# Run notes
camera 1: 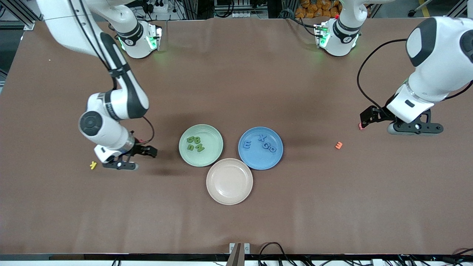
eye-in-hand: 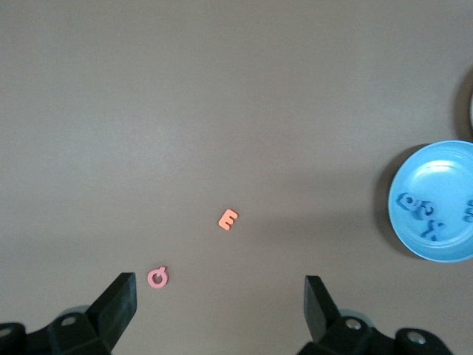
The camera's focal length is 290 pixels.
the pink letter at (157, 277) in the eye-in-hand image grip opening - 3 centimetres
